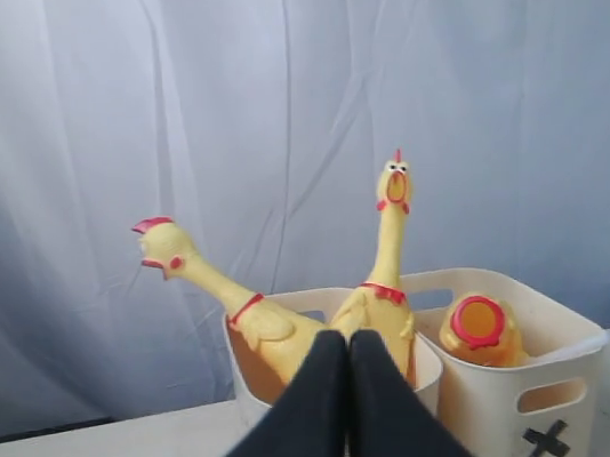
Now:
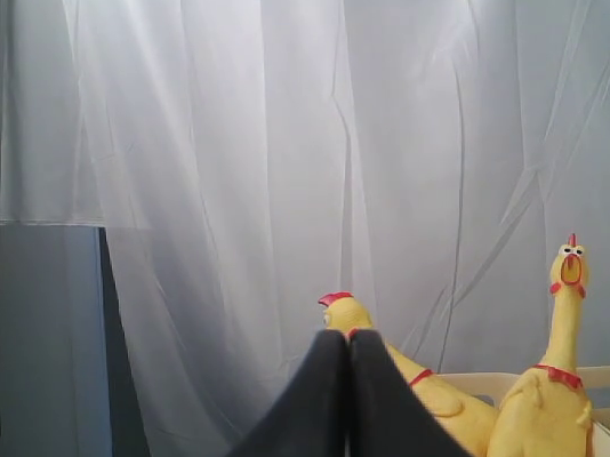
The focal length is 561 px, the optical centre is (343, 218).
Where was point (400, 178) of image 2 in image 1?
[221, 84]
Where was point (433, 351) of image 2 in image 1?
[266, 269]
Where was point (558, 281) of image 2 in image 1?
[383, 198]
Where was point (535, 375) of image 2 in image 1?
[362, 294]
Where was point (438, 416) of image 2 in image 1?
[268, 341]
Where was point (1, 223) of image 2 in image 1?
out of view
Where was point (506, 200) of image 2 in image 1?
[336, 108]
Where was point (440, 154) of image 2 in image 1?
[265, 57]
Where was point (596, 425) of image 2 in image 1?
[418, 336]
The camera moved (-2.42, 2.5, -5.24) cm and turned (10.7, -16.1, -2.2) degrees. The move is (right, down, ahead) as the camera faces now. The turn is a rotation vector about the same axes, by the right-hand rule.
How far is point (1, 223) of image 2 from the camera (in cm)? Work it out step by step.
In image 1: out of view, so can't triangulate
Depth ≈ 86.0 cm
